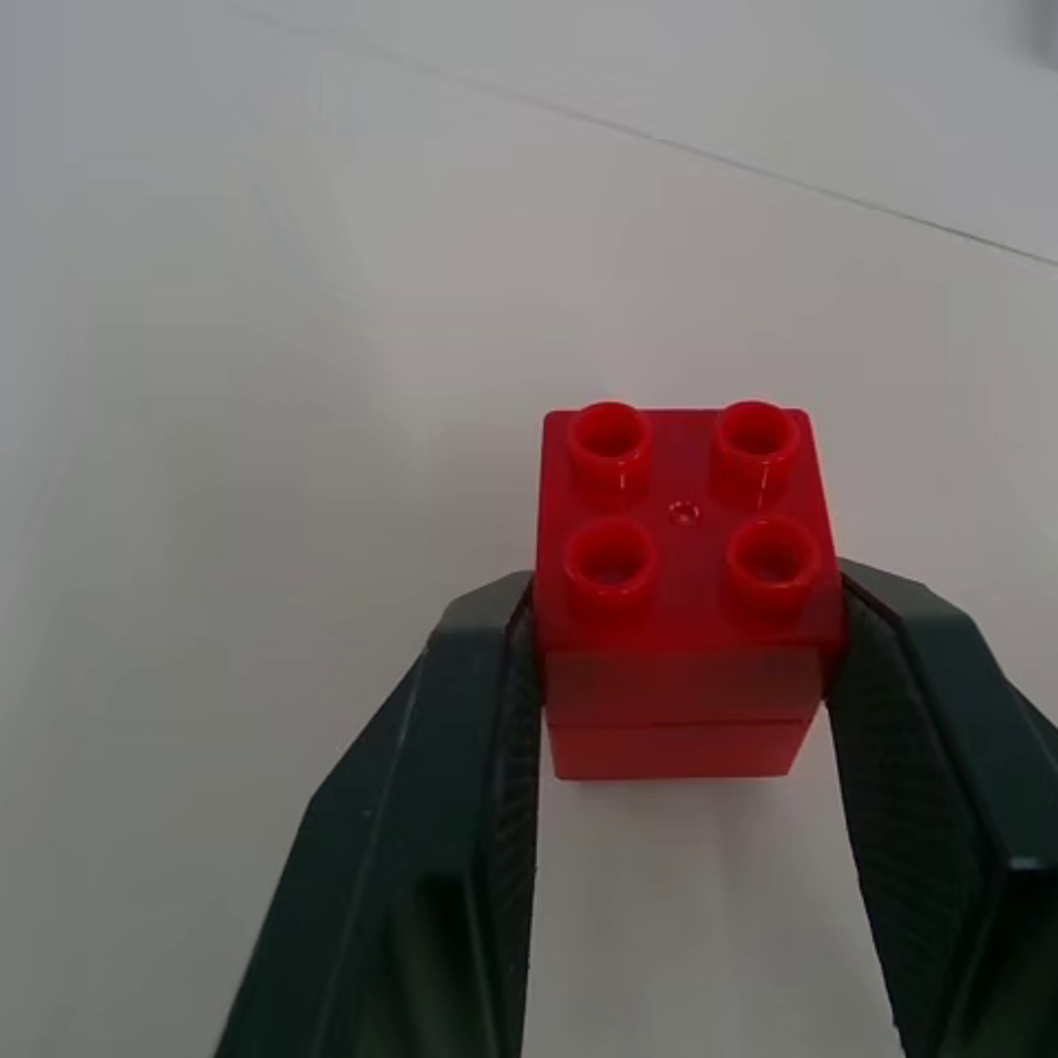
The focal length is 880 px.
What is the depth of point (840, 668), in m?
0.09
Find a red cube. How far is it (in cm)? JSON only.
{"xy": [679, 582], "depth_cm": 8.6}
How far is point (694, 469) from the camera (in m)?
0.09
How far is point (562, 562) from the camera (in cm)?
8.7
